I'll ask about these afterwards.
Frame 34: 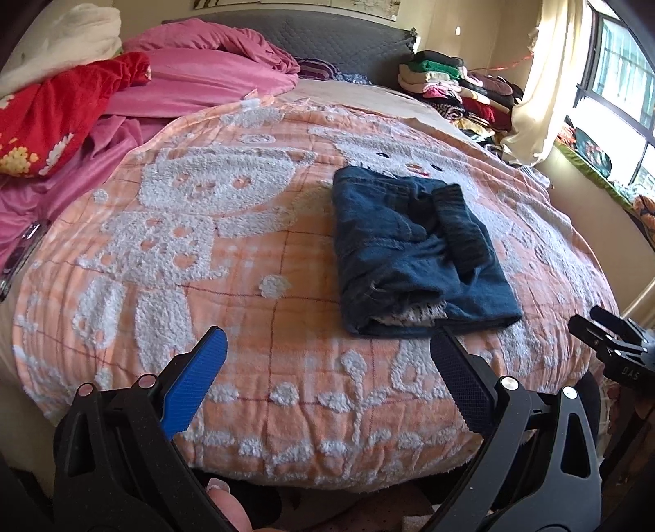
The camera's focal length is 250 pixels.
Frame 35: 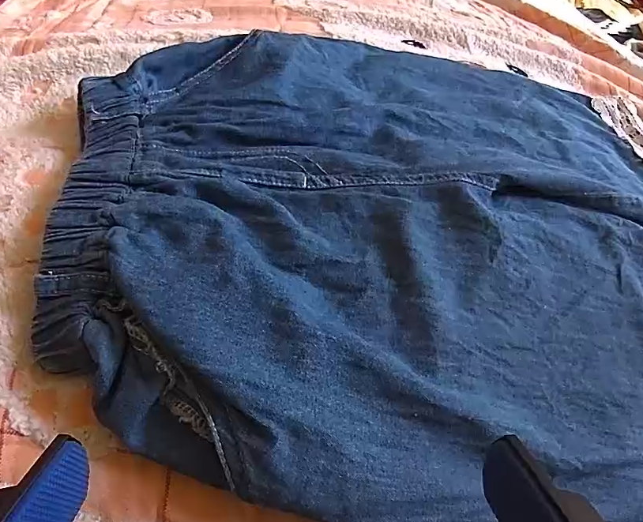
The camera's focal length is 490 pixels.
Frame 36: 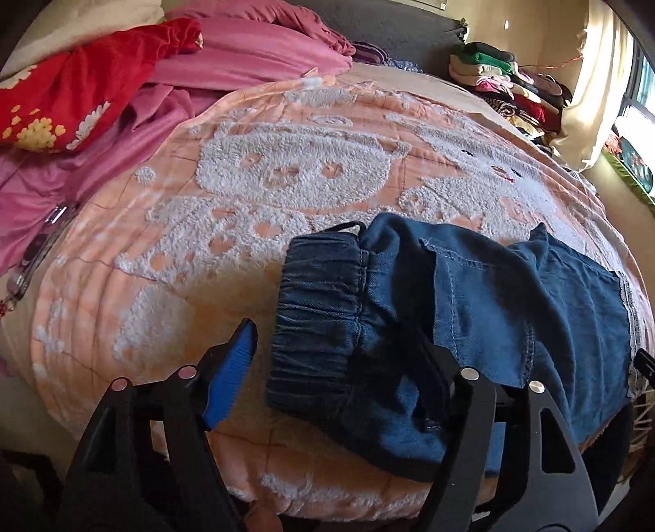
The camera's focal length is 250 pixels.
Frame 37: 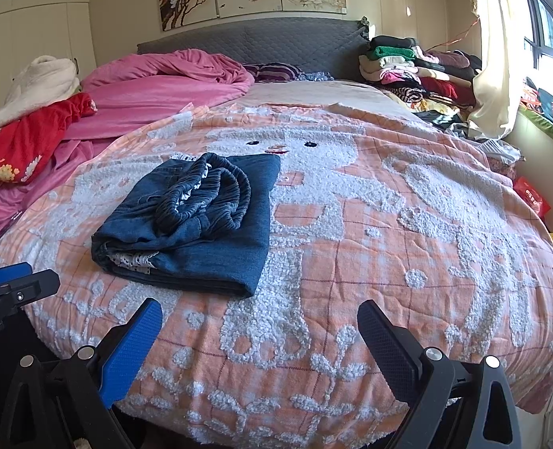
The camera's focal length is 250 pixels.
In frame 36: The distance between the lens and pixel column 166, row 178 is 22.9 cm.
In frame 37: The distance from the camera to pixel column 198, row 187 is 23.4 cm.
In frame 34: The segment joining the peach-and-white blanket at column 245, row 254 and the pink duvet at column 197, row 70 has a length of 57.1 cm.
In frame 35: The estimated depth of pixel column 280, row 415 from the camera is 15.7 cm.
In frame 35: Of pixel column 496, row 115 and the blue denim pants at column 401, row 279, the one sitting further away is pixel column 496, row 115.
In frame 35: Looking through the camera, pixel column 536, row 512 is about 8.1 cm away.
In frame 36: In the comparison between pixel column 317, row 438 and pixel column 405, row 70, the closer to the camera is pixel column 317, row 438.
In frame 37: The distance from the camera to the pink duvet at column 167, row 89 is 71.7 cm.
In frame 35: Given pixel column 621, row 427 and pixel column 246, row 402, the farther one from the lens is pixel column 621, row 427.
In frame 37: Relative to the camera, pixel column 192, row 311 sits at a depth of 19.6 cm.
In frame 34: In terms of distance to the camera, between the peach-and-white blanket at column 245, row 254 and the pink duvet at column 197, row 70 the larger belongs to the pink duvet.
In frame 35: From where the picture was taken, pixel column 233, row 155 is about 25.3 cm away.
